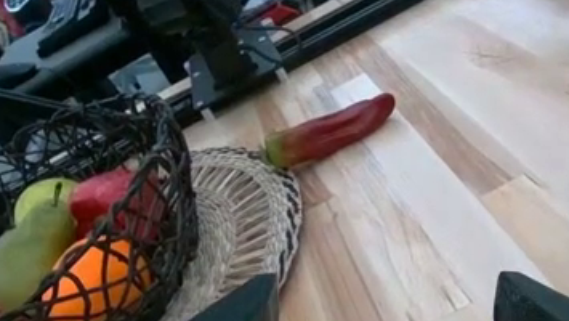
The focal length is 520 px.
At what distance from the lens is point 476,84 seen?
18.88 inches

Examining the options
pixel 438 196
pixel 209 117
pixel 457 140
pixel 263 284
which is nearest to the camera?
pixel 263 284

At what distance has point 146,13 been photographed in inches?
25.11

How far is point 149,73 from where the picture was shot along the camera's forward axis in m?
1.147

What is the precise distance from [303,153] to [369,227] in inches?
4.76

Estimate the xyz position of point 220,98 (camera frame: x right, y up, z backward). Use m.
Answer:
(-0.078, 0.076, -0.686)

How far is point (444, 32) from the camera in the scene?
0.587 meters

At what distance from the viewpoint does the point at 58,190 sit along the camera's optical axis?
17.62 inches

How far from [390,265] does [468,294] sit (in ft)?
0.205

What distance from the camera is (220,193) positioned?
0.520m

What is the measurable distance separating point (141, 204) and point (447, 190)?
0.713 ft

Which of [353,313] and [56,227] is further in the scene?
[56,227]

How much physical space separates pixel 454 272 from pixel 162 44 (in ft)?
2.887

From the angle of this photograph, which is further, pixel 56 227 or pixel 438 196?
pixel 56 227

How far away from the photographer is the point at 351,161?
47.1 cm

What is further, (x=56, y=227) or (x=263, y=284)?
(x=56, y=227)

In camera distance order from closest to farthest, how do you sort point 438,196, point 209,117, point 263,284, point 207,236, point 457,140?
1. point 263,284
2. point 438,196
3. point 457,140
4. point 207,236
5. point 209,117

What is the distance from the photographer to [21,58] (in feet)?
4.016

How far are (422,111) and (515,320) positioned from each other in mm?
412

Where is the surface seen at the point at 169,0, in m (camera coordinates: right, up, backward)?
(-0.125, 0.175, -0.619)

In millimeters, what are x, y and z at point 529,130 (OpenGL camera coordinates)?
(190, 23, -394)

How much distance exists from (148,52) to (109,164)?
49.3 centimetres

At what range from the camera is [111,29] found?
1.094 meters
